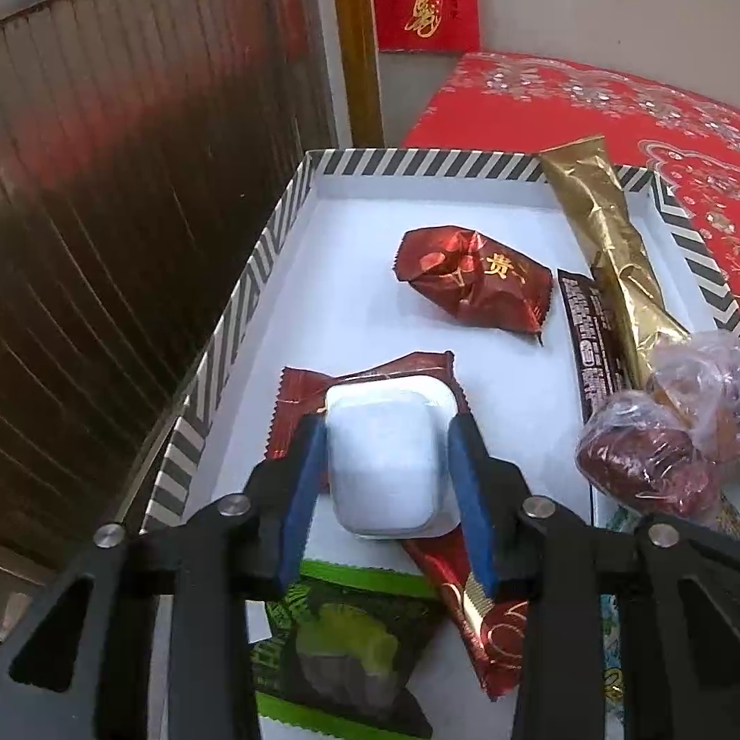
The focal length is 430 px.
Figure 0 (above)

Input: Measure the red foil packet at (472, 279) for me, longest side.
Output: approximately 0.074 meters
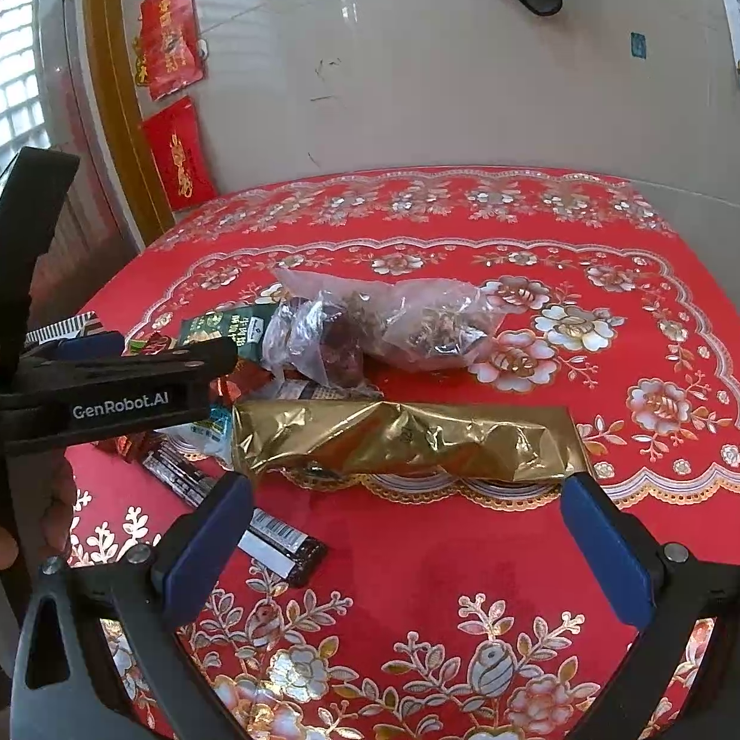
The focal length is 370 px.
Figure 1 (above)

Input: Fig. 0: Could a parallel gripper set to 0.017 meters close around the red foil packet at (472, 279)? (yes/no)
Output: no
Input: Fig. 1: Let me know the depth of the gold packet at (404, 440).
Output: approximately 0.156 meters
